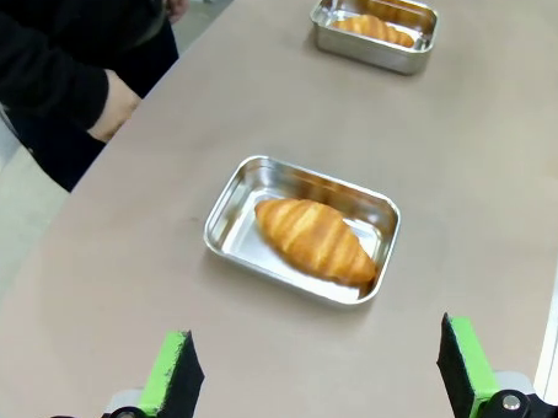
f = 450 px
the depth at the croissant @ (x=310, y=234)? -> About 45.9 centimeters.
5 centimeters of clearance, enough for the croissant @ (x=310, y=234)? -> Nope.
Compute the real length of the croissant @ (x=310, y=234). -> About 12.3 centimeters.
